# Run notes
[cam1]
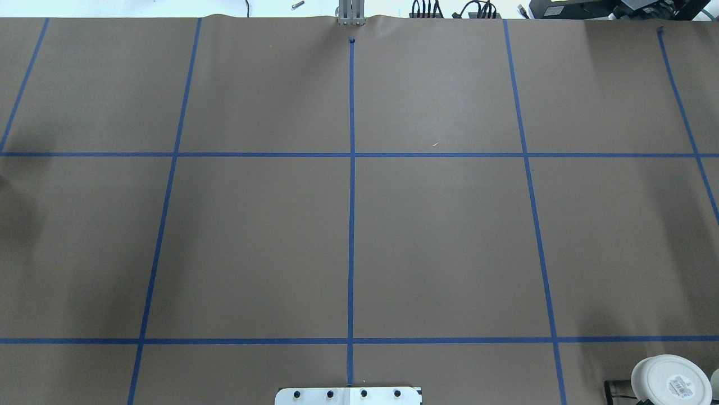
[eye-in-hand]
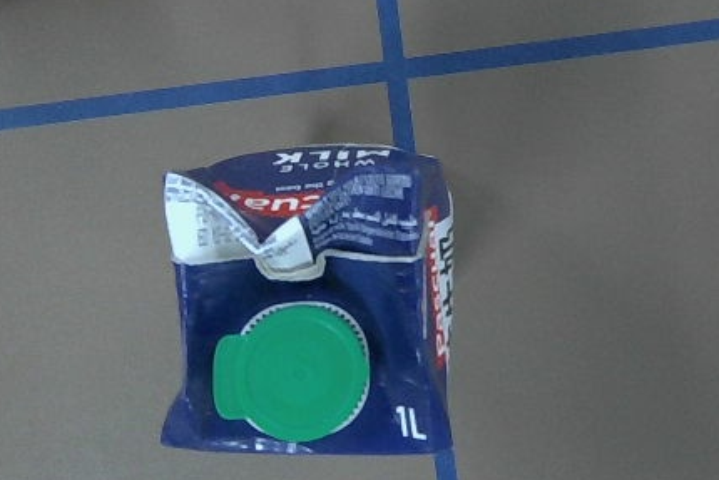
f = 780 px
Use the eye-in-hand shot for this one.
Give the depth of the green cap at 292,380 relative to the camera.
approximately 184 millimetres
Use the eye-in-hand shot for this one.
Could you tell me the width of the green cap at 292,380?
approximately 37 millimetres
